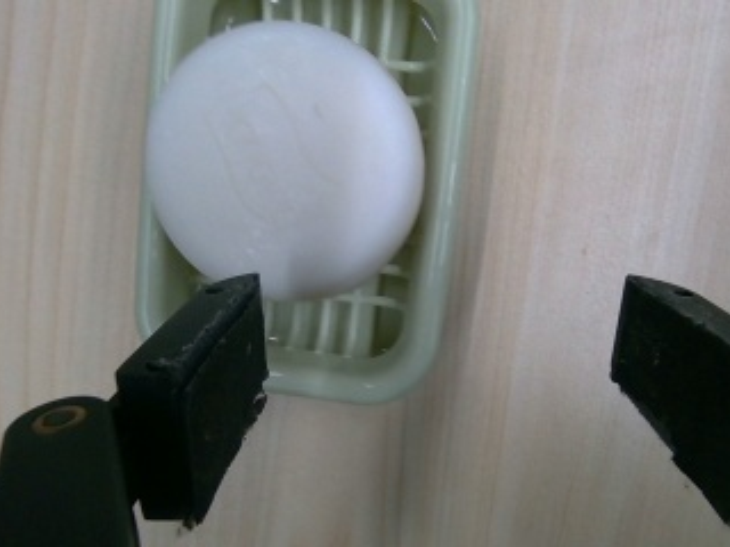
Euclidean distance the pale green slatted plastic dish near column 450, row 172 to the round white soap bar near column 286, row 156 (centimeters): 4.2
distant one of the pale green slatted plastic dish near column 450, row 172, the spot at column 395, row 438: spot at column 395, row 438
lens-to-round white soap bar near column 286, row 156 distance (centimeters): 11.0
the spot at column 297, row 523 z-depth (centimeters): 17.6
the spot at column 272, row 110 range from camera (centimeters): 11.0
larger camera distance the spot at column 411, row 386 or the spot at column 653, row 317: spot at column 411, row 386
